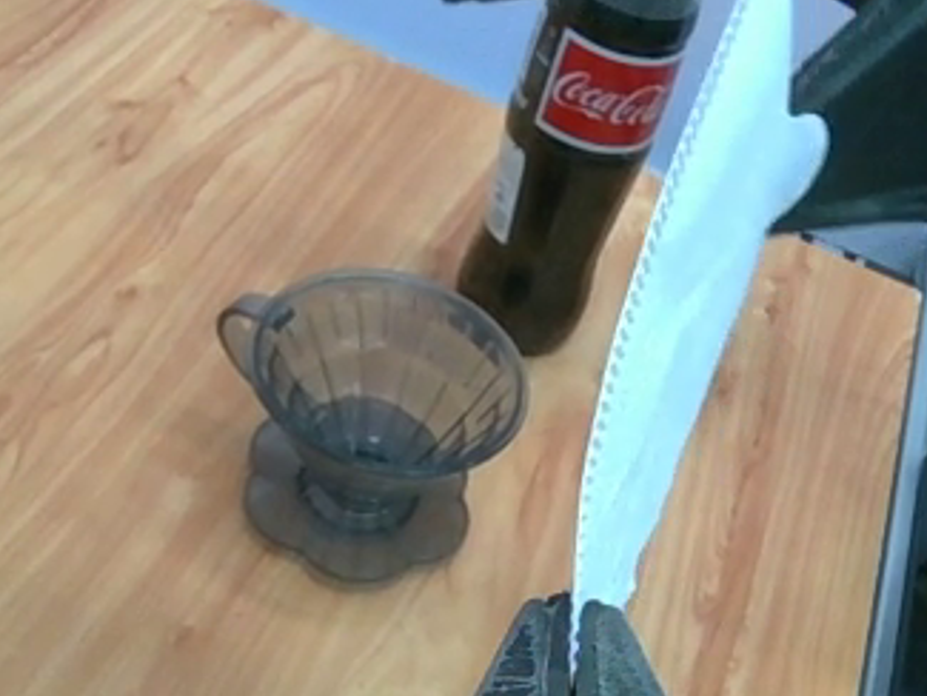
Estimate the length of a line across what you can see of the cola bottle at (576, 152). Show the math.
Actual size ≈ 5.8 cm
Opposite edges: (506, 126), (634, 174)
Apparent size = √((634 - 506)² + (174 - 126)²) = 137 px
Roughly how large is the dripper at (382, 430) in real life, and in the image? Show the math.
Actual size ≈ 12.1 cm
Opposite edges: (359, 271), (403, 573)
Apparent size = √((403 - 359)² + (573 - 271)²) = 305 px
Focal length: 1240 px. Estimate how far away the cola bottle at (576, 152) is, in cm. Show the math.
Distance = focal length · actual size / apparent size = 1240 · 5.8 / 137 = 52.5 cm
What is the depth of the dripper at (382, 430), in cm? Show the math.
Distance = focal length · actual size / apparent size = 1240 · 12.1 / 305 = 49.2 cm
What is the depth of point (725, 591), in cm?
54.9
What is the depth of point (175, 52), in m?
0.679
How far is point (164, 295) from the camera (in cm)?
56.2
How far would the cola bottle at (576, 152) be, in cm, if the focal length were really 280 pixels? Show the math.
Distance = focal length · actual size / apparent size = 280 · 5.8 / 137 = 11.9 cm
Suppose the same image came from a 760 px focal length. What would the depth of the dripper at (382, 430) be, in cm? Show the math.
Distance = focal length · actual size / apparent size = 760 · 12.1 / 305 = 30.2 cm
